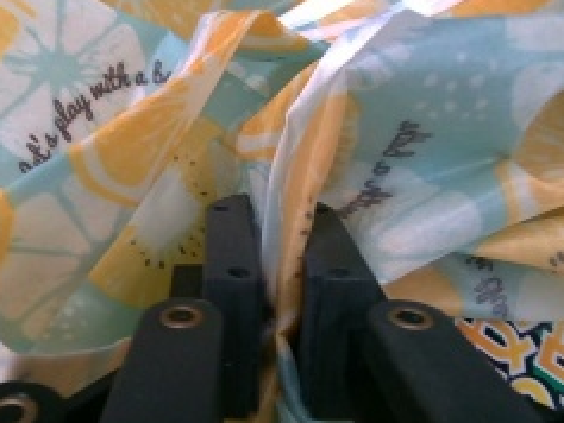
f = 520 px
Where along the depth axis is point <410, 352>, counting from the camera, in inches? About 2.5 inches.
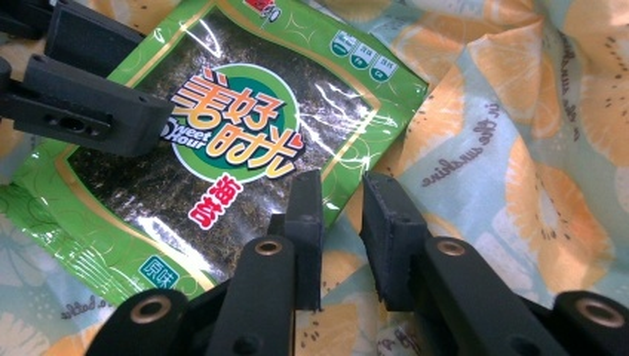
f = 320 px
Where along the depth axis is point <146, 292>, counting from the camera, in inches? About 2.3 inches.
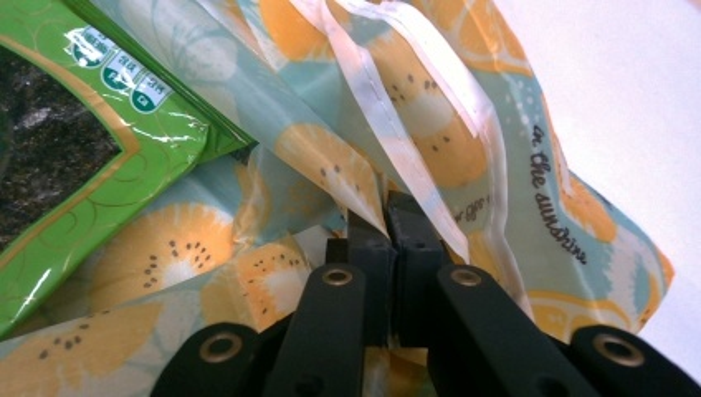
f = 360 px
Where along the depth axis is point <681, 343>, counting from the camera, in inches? About 5.0 inches.
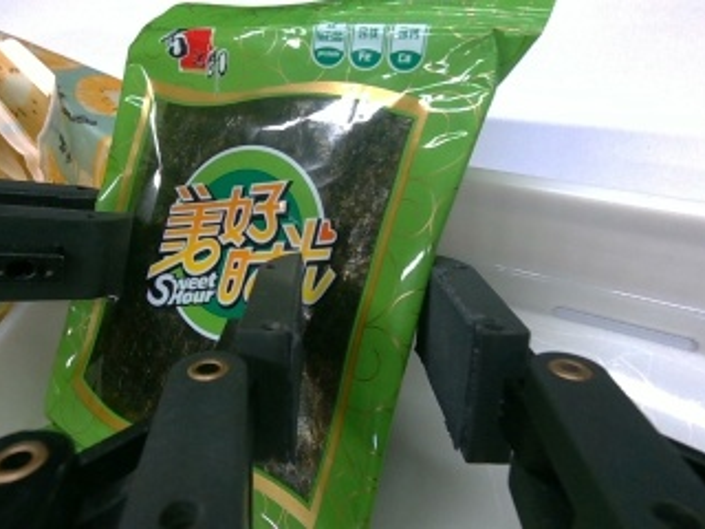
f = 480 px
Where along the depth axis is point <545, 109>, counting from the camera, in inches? About 7.5 inches.
